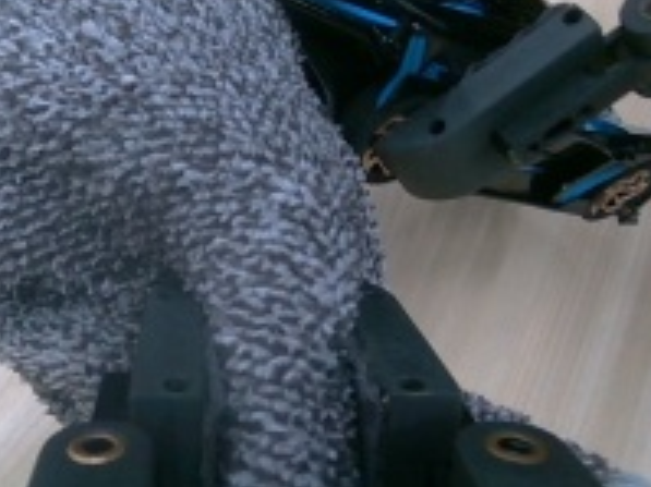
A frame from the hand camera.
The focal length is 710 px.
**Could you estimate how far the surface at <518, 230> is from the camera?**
267 millimetres

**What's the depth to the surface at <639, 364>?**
243 millimetres

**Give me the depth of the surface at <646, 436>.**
228 millimetres

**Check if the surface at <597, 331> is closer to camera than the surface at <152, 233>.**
no

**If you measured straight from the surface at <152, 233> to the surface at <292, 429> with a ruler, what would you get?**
33 millimetres

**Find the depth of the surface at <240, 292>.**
87 millimetres

